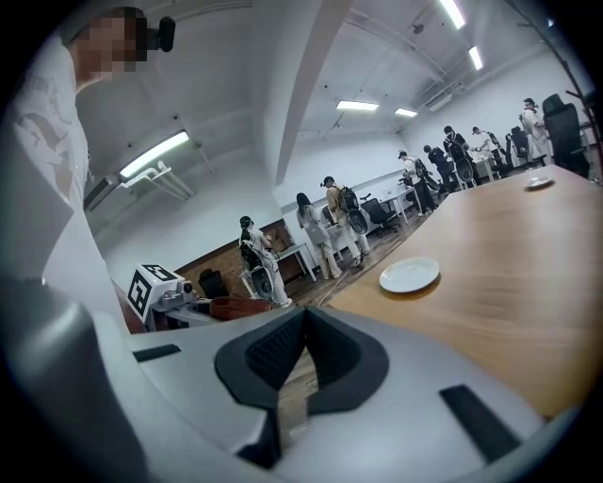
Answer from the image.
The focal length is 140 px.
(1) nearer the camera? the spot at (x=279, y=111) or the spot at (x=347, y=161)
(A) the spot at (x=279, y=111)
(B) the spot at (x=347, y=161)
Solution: (A)
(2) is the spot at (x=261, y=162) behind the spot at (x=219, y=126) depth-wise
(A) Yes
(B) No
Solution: (A)
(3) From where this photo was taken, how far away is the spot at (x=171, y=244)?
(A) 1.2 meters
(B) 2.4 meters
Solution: (B)
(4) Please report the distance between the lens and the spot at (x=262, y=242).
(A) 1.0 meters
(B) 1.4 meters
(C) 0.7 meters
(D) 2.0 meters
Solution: (D)
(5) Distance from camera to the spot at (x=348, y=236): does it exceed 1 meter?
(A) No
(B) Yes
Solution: (B)
